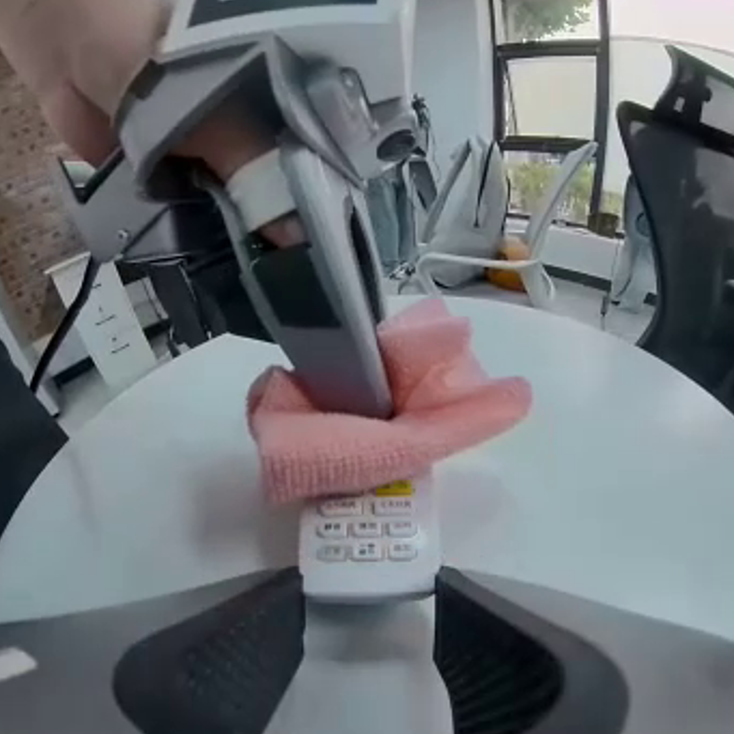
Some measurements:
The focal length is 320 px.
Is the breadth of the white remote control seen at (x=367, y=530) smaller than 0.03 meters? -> no
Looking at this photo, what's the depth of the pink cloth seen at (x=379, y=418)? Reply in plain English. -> About 0.129 meters.
